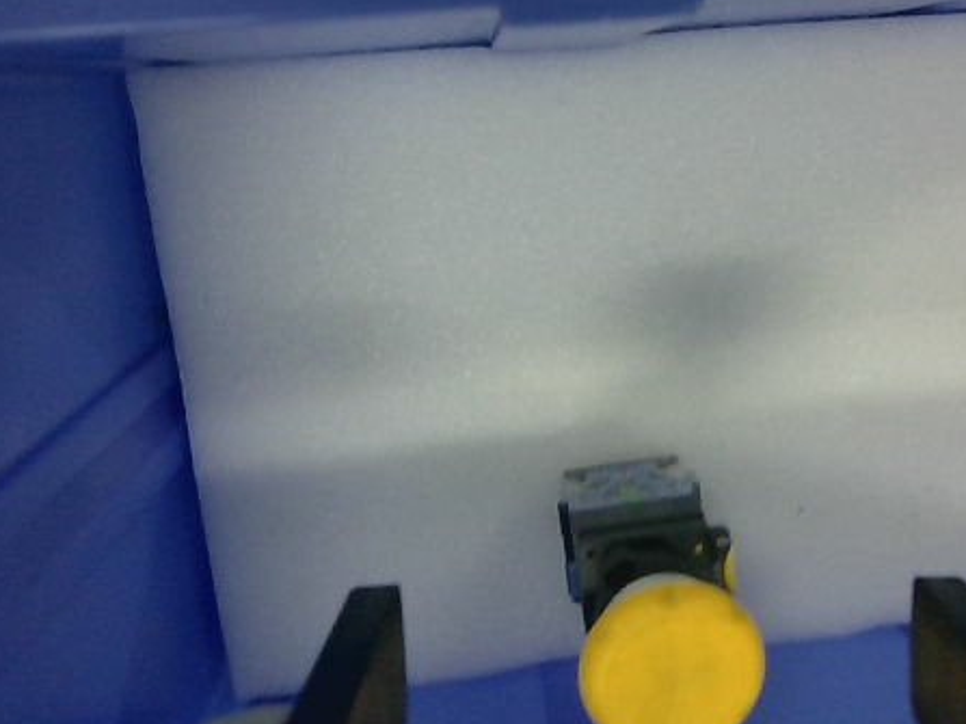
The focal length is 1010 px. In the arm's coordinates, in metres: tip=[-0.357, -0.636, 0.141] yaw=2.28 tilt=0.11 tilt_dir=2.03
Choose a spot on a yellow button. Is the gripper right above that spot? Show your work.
Yellow button: pixel (673, 662)
Spot straight below the gripper: (580, 412)
Error right in the picture: about 0.011 m
Error up in the picture: about -0.032 m
Picture right, in the arm's axes = (cos(yaw), sin(yaw)) = (cos(2.28), sin(2.28)) = (-0.651, 0.759)
Picture up, in the arm's axes = (-sin(yaw), cos(yaw)) = (-0.759, -0.651)
Move = error right * picture right + error up * picture up = 0.011 * (-0.651, 0.759) + (-0.032) * (-0.759, -0.651) = (0.017, 0.029) m
Target = tip + move = (-0.357, -0.636) + (0.017, 0.029) = (-0.340, -0.607) m
Distance to move = sqrt(0.017^2 + 0.029^2) = 0.034 m
Lined up (within 0.02 m)? 0.034 >= 0.02, so no
